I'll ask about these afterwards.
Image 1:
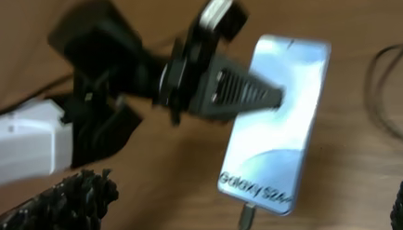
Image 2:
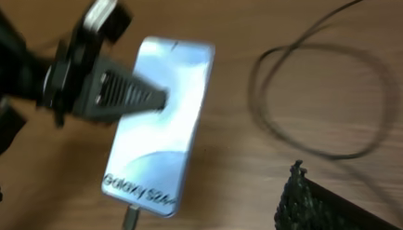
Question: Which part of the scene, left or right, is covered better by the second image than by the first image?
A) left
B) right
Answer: B

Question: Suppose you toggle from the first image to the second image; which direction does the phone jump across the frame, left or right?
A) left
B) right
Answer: A

